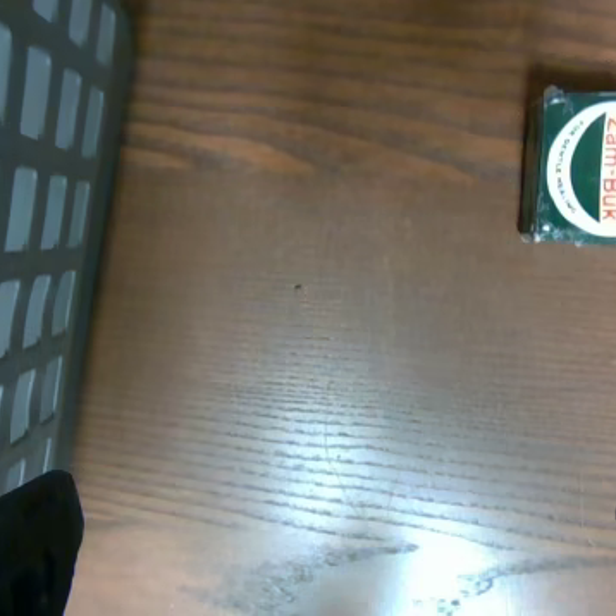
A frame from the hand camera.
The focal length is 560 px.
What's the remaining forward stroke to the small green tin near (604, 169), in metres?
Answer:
0.164m
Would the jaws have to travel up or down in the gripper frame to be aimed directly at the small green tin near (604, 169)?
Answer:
Up
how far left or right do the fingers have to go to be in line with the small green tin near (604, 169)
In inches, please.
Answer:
Right: 4.3in
